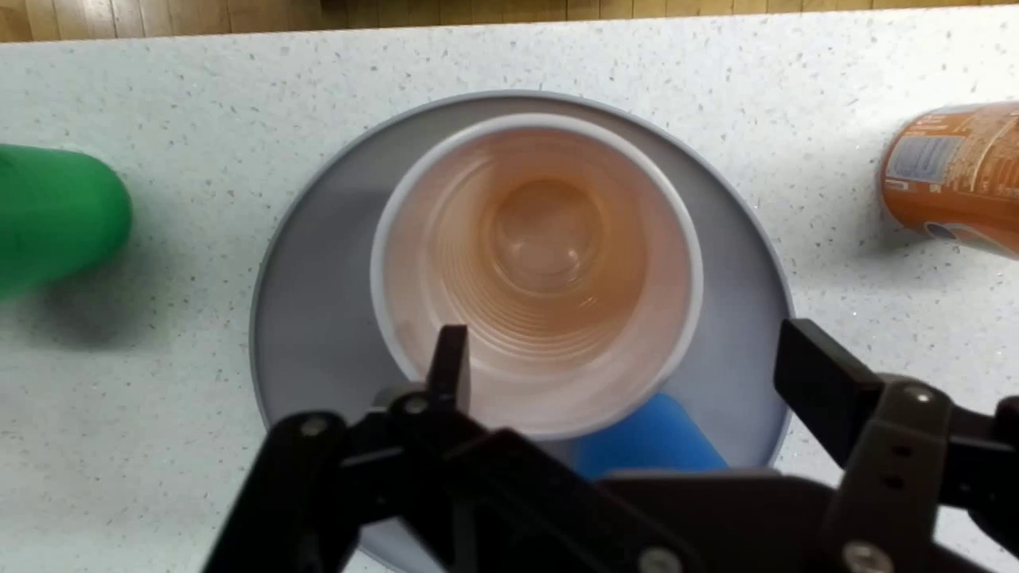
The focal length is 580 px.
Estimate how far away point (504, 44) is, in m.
0.263
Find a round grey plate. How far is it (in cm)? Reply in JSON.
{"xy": [323, 364], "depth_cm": 30.4}
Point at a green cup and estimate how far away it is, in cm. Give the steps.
Position in the image: (65, 201)
Endpoints: (65, 151), (65, 275)
Size in pixels = 275 − 151 = 124 px
True size ≈ 5.8 cm
Distance from the camera = focal length × true size / size in pixels = 580 × 5.8 / 124 = 27.1 cm
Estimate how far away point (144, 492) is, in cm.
33.8
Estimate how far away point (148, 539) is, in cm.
34.6
